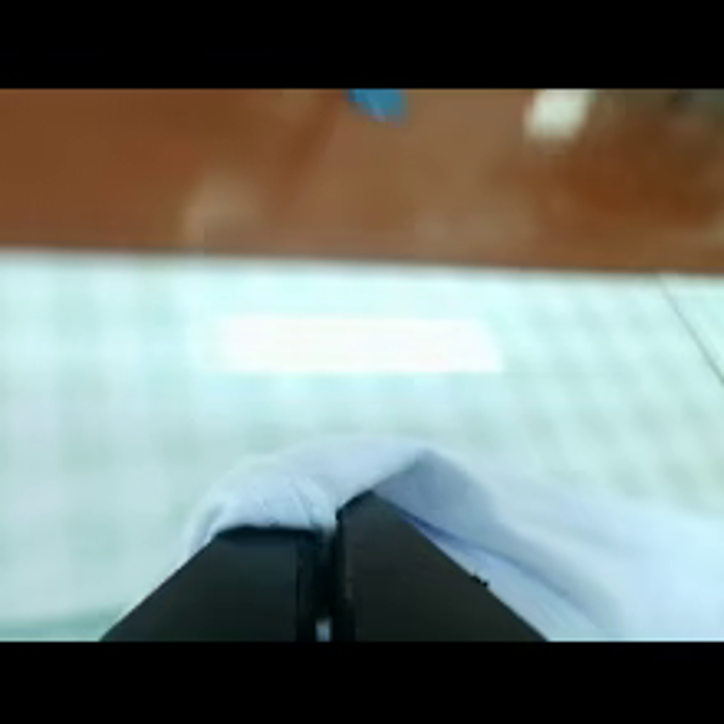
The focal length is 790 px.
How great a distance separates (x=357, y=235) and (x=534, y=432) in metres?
0.311

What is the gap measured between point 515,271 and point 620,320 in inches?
5.89

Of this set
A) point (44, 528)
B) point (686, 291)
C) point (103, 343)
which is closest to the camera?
point (44, 528)

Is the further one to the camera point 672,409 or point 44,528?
point 672,409

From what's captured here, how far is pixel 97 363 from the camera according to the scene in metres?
0.700

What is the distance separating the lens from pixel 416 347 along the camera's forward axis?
0.860 metres

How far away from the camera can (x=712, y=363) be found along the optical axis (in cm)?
102.3

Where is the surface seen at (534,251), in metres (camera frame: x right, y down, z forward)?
(0.226, -0.144, 1.046)

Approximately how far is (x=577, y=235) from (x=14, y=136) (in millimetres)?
724

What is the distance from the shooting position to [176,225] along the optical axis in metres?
0.845

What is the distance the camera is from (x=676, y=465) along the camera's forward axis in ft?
2.908

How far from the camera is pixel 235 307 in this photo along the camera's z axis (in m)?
0.801

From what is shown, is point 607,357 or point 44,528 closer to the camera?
point 44,528

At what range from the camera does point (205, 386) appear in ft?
2.392

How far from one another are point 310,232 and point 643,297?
1.521 feet

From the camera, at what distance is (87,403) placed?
0.672 meters

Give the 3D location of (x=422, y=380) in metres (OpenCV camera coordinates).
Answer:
(0.064, 0.019, 0.833)

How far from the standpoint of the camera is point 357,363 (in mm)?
816

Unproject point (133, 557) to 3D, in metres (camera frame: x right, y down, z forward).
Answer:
(-0.175, 0.150, 0.598)

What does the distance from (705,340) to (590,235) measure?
0.688 feet

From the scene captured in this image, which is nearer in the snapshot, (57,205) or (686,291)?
(57,205)

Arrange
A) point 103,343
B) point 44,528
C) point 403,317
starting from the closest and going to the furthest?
point 44,528
point 103,343
point 403,317

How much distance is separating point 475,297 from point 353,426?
26.8 cm
